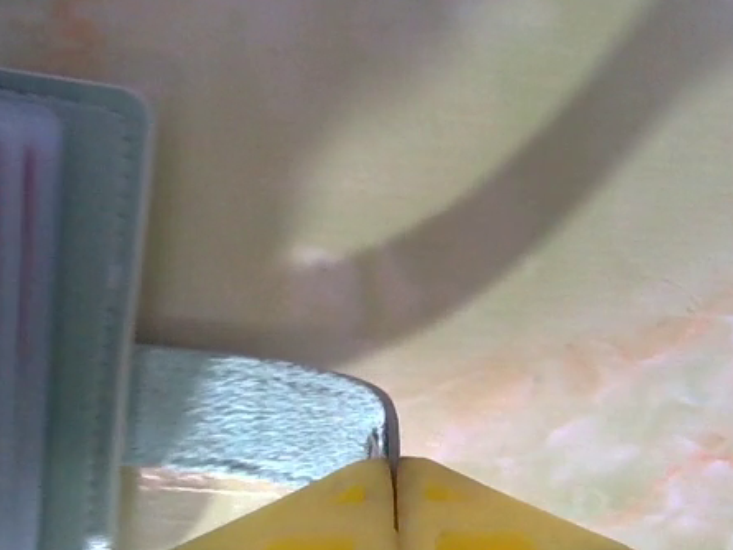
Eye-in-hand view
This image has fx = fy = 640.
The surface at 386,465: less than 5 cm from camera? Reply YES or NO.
NO.
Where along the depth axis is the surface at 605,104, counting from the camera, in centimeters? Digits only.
11.1
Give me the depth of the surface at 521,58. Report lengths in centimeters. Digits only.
10.7
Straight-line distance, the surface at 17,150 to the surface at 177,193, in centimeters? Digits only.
2.5
